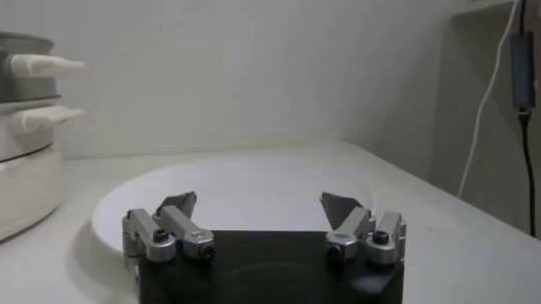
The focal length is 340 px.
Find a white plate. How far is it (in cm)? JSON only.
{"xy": [258, 191], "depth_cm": 45.3}
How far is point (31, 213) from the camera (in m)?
0.380
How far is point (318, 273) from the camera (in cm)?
13.6
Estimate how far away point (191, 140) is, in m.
0.736
